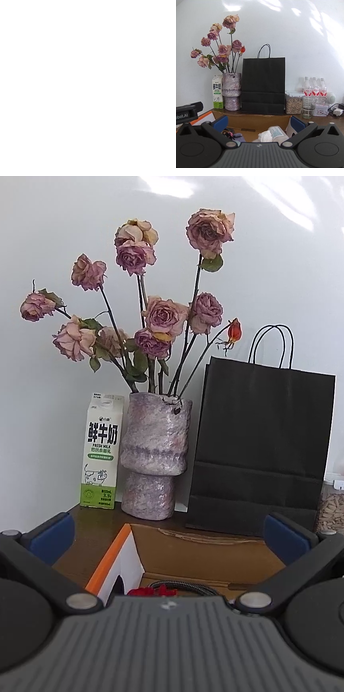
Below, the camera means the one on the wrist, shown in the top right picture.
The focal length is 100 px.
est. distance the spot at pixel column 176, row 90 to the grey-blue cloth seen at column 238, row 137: 104 centimeters.
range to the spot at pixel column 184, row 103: 79 centimeters.
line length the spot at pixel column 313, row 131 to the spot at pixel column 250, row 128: 32 centimeters.
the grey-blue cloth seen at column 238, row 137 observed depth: 29 centimeters.
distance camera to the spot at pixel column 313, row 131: 7 centimeters.
